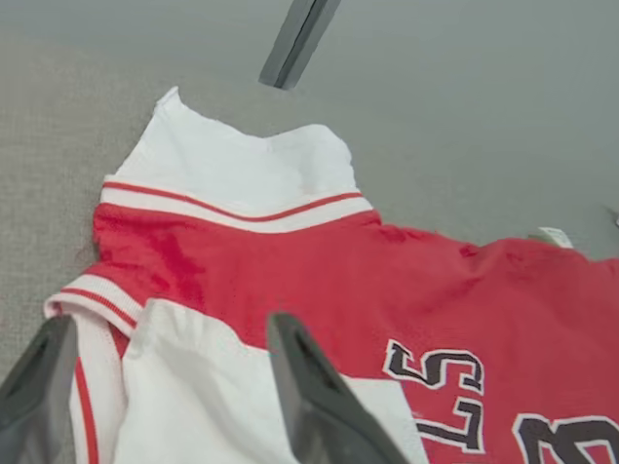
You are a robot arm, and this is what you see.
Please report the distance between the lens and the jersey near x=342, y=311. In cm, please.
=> 24.3 centimetres
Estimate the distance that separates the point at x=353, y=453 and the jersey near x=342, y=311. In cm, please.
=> 17.3 centimetres
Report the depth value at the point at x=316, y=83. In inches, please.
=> 31.3 inches
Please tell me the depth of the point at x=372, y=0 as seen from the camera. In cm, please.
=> 73.1 centimetres
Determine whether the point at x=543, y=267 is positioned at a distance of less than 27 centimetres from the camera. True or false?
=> false
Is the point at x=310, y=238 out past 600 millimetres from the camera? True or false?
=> false
